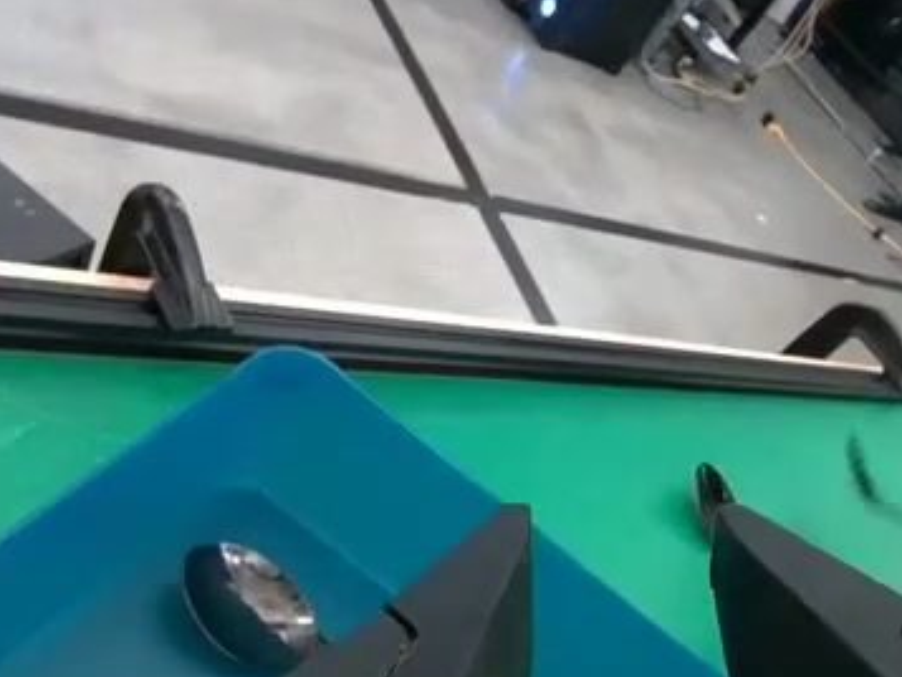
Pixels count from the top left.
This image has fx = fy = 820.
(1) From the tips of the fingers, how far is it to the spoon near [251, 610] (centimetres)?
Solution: That's about 19.2 cm.
